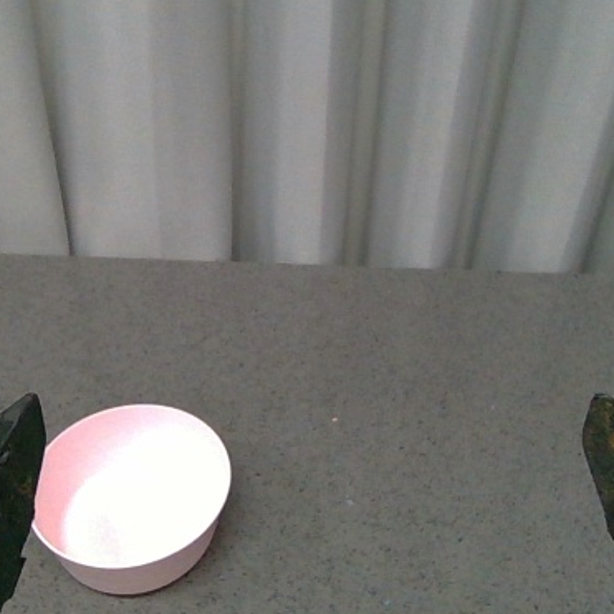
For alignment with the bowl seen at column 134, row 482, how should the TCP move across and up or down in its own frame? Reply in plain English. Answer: You'd go 3.4 inches to the left and 11.1 inches down.
